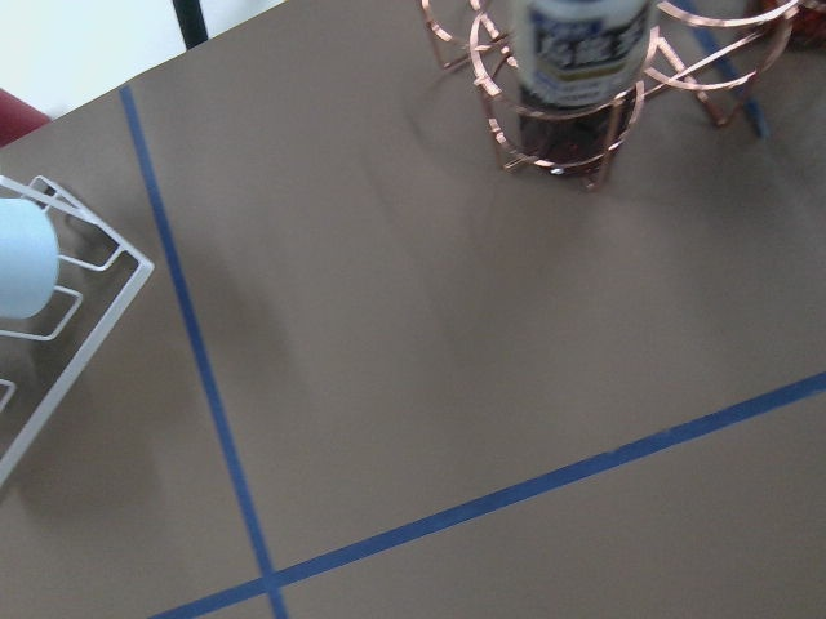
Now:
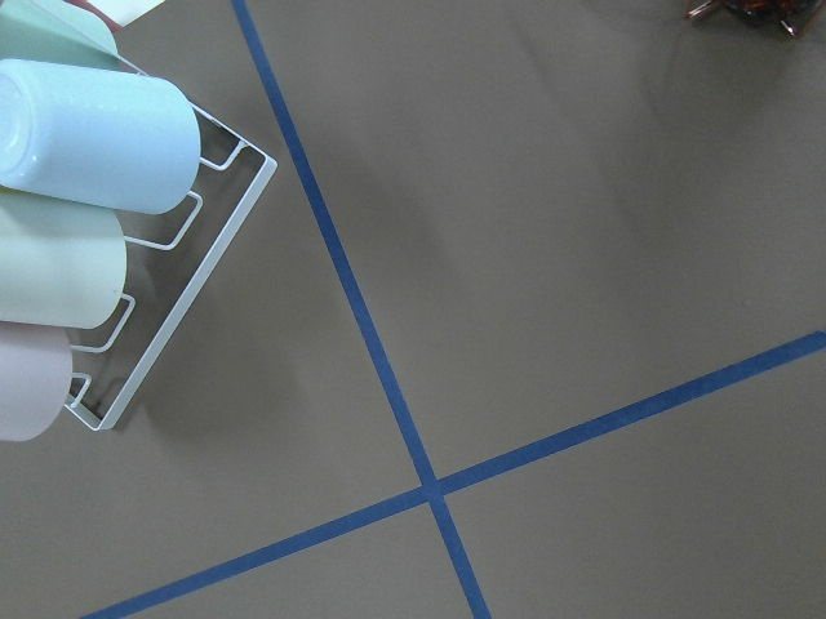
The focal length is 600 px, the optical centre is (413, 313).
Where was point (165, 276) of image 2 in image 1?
[47, 364]
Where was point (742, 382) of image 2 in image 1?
[540, 493]
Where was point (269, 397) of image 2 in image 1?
[130, 485]
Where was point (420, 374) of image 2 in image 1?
[265, 471]
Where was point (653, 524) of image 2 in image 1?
out of view
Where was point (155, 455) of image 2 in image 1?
[23, 535]
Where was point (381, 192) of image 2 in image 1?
[243, 300]
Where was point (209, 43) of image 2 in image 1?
[104, 152]
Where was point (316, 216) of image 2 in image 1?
[185, 317]
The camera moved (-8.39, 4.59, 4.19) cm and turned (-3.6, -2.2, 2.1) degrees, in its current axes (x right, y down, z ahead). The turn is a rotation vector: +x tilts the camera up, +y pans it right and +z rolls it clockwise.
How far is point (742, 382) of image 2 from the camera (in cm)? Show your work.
Same point in image 1: (540, 493)
Lens distortion: small
Corrected for the turn = (540, 493) rotated by (3.6, 2.2, -2.1) degrees = (568, 449)
Shift in x = 568 - 742 = -174 px
Pixels from centre = 568 - 413 = 155 px
Depth = (focal length * move right - pixels from centre * move ahead) / shift = (600 * (-8.39) - 155 * 4.19) / (-174) = (-5034 - 649.45) / (-174) = -5683.45 / (-174) = 32.7 cm
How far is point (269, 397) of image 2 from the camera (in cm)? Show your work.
Same point in image 1: (130, 485)
Lens distortion: small
Corrected for the turn = (130, 485) rotated by (3.6, 2.2, -2.1) degrees = (168, 452)
Shift in x = 168 - 269 = -101 px
Pixels from centre = 168 - 413 = -245 px
Depth = (focal length * move right - pixels from centre * move ahead) / shift = (600 * (-8.39) - (-245) * 4.19) / (-101) = (-5034 - (-1026.55)) / (-101) = -4007.45 / (-101) = 39.7 cm
